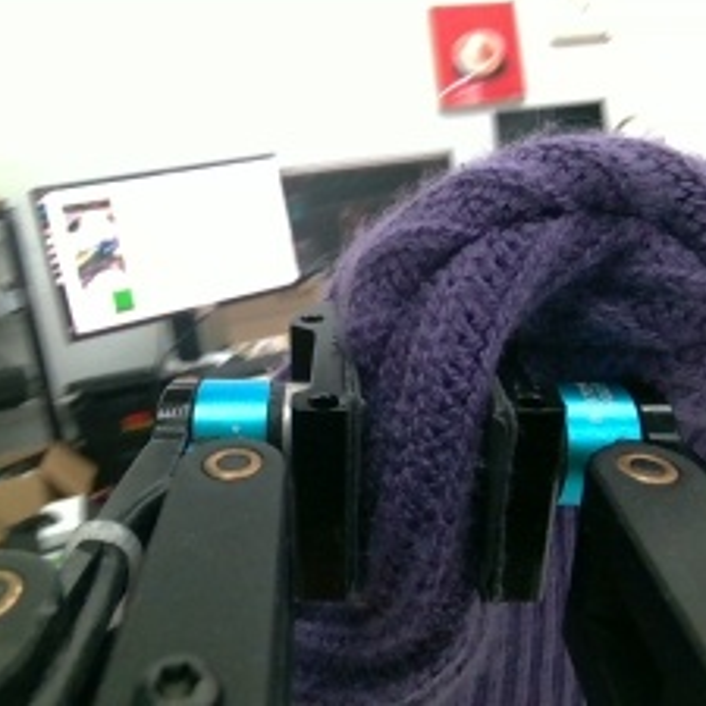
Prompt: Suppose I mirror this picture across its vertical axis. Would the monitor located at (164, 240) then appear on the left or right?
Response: right

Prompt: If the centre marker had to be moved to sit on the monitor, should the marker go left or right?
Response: left

